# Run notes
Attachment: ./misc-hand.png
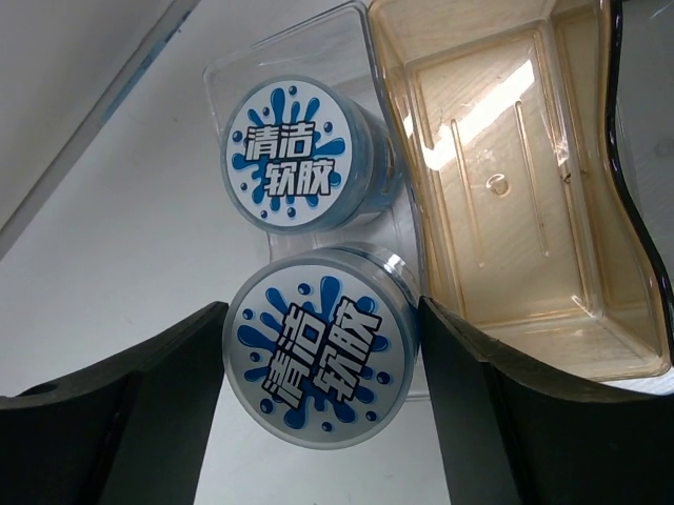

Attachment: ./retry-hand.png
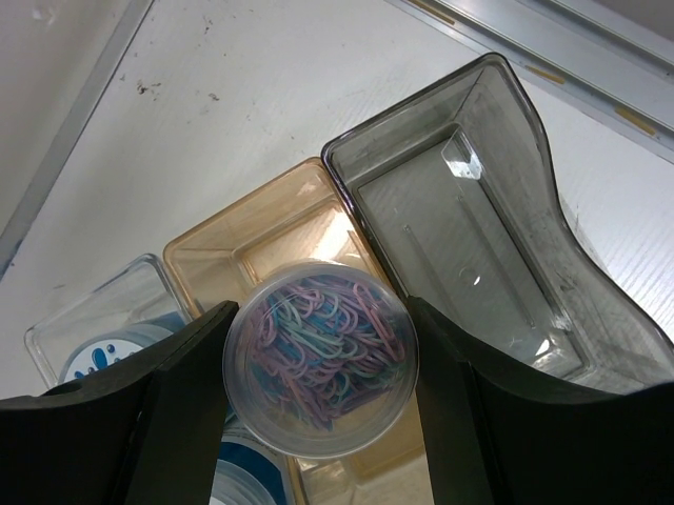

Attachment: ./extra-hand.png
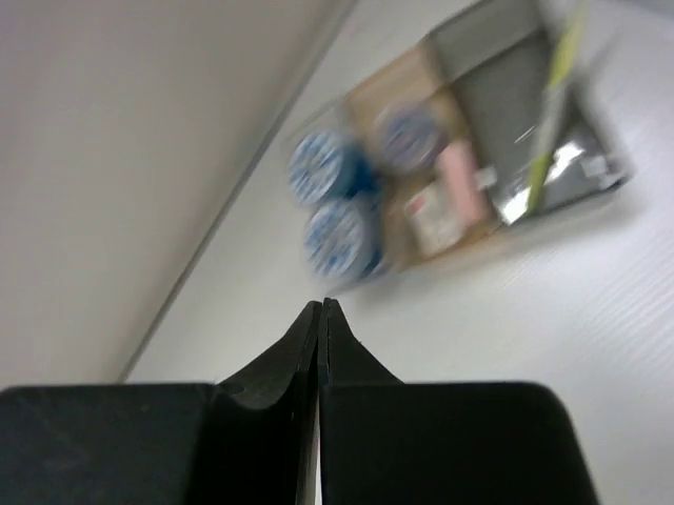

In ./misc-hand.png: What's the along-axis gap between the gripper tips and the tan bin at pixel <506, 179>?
roughly 0.085m

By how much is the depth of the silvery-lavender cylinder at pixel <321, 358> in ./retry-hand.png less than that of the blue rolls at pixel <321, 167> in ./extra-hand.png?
0.226m

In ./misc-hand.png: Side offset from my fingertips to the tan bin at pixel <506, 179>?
0.092m right

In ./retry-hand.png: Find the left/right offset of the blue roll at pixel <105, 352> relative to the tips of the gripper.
0.090m left

